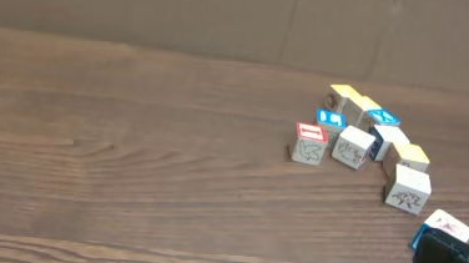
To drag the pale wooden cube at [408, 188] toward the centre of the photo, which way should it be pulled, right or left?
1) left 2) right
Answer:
1
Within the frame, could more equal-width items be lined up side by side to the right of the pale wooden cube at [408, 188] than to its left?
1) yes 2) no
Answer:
2
